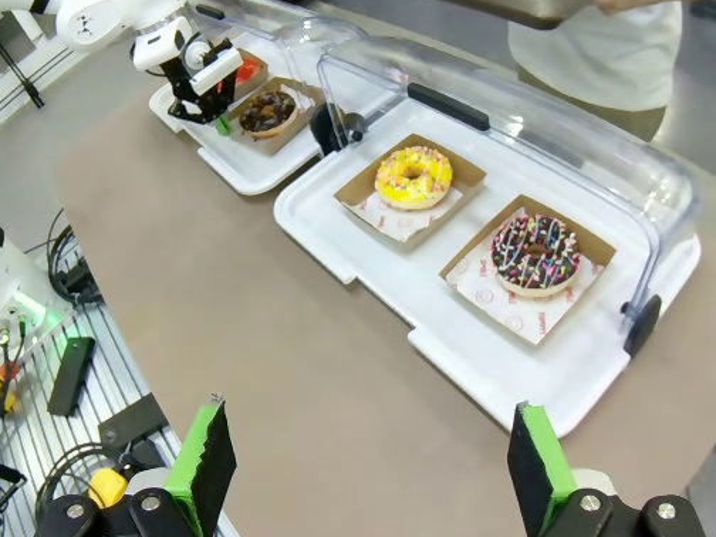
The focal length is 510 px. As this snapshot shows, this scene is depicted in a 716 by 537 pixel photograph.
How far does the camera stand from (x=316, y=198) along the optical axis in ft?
2.176

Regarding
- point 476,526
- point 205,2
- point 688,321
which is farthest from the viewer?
point 205,2

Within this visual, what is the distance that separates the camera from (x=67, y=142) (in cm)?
277.9

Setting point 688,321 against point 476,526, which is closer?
point 476,526

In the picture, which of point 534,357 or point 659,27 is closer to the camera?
point 534,357

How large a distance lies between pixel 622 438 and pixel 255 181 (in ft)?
1.887

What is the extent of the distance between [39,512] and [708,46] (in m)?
3.004

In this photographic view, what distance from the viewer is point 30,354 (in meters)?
0.855

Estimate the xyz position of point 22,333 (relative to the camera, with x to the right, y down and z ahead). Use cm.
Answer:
(-63.6, 12.4, 82.8)

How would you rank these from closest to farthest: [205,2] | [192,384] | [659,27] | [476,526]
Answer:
1. [476,526]
2. [192,384]
3. [659,27]
4. [205,2]

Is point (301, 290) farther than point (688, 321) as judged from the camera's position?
Yes

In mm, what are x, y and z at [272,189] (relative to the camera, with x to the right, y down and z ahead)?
(-121, -111, 715)

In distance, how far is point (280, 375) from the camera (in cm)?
54.5

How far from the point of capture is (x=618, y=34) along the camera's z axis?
633 millimetres

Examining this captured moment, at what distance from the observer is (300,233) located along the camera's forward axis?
0.619m

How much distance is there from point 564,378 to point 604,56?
519mm

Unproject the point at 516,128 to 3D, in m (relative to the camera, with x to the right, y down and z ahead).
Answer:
(0.130, -0.114, 0.399)

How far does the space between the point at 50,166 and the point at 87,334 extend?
2.389 m

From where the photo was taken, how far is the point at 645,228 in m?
0.342

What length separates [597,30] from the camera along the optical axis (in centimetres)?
64.7

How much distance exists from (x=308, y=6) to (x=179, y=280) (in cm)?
289.8

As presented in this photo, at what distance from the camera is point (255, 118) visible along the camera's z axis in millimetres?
779

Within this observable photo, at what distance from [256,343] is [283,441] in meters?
0.125
